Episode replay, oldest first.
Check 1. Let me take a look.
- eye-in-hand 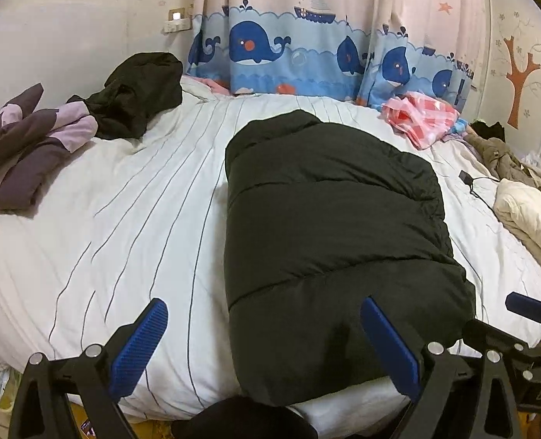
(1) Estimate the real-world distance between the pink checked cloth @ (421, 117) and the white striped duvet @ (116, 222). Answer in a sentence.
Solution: Taking depth into account, the pink checked cloth @ (421, 117) and the white striped duvet @ (116, 222) are 45.8 inches apart.
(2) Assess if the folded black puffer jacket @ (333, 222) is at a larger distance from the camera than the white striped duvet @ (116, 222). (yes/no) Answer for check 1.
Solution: no
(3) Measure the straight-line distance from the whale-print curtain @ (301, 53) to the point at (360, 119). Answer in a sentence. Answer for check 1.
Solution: The distance separating the whale-print curtain @ (301, 53) and the point at (360, 119) is roughly 17.5 inches.
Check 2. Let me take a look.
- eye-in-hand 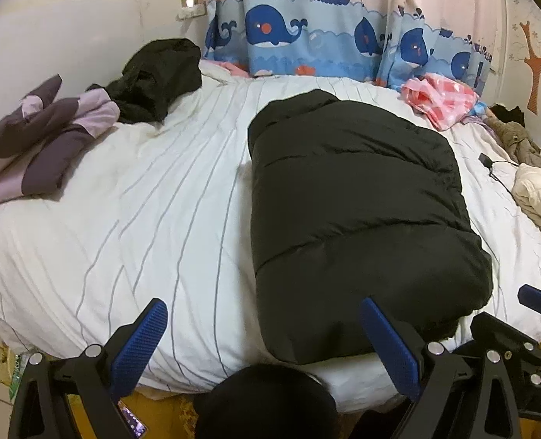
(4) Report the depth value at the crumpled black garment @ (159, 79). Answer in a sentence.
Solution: The distance between the camera and the crumpled black garment @ (159, 79) comes out to 24.3 inches.
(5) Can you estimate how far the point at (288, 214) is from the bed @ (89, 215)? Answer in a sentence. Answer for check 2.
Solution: Between the bed @ (89, 215) and the point at (288, 214), the distance is 13.2 inches.
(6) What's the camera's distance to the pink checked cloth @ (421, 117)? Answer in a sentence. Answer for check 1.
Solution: The distance between the camera and the pink checked cloth @ (421, 117) comes out to 32.9 inches.
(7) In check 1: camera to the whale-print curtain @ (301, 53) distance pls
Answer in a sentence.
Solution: The distance between the lens and the whale-print curtain @ (301, 53) is 36.6 inches.
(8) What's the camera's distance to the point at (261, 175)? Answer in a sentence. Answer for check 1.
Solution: The picture puts the point at (261, 175) at a depth of 9.8 inches.
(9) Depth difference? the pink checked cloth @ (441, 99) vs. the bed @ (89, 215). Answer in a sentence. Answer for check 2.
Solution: The offset in depth of the pink checked cloth @ (441, 99) relative to the bed @ (89, 215) is 16.8 inches.
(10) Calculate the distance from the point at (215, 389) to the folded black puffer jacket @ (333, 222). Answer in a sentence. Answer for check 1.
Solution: The real-world distance between the point at (215, 389) and the folded black puffer jacket @ (333, 222) is approximately 7.3 inches.
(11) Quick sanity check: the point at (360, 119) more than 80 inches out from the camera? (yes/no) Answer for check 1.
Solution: no
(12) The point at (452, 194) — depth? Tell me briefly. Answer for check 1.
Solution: The point at (452, 194) is at a depth of 22.3 inches.
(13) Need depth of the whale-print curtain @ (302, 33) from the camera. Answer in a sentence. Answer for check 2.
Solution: The picture puts the whale-print curtain @ (302, 33) at a depth of 33.7 inches.
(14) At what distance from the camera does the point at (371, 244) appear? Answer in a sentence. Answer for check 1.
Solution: The z-distance from the camera to the point at (371, 244) is 6.8 inches.
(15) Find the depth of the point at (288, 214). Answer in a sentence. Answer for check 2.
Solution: The point at (288, 214) has a depth from the camera of 7.9 inches.
